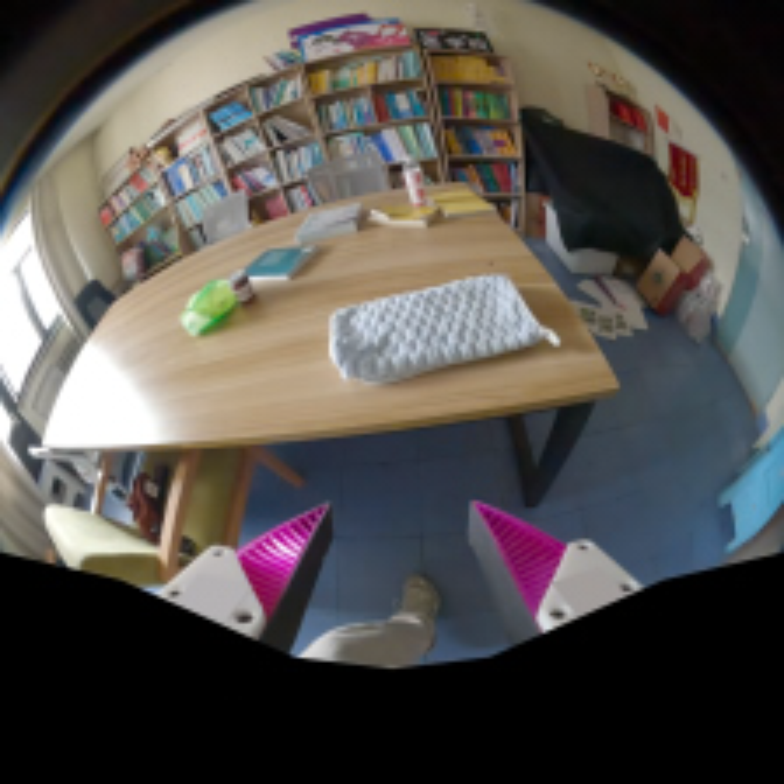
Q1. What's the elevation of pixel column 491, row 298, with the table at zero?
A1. 0.031 m

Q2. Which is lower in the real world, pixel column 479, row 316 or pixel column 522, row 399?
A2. pixel column 522, row 399

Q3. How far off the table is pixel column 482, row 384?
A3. 0.000 m

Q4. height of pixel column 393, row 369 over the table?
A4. 0.027 m

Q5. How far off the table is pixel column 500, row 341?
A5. 0.027 m

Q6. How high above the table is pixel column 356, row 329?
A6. 0.040 m

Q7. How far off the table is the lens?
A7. 0.369 m

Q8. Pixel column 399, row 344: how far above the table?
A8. 0.036 m

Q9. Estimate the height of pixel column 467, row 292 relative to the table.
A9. 0.036 m

